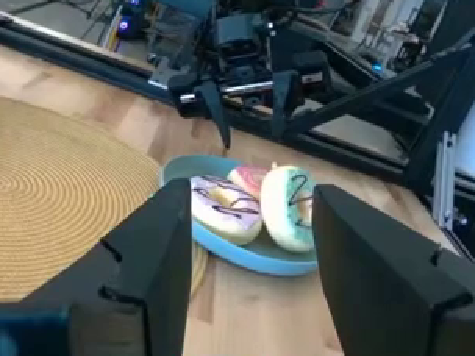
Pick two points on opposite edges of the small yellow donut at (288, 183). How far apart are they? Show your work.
True size: about 7.1 cm
Edges: (286, 248), (288, 166)
Apparent size = sqrt((288 - 286)^2 + (248 - 166)^2) = 82 px
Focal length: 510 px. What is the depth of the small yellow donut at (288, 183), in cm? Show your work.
Distance from the camera = focal length * true size / apparent size = 510 * 7.1 / 82 = 44.2 cm
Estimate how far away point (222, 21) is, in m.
0.562
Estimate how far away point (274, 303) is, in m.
0.382
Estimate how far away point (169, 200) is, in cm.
9.4
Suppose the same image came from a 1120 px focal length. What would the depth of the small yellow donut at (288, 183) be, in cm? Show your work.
Distance from the camera = focal length * true size / apparent size = 1120 * 7.1 / 82 = 97.0 cm
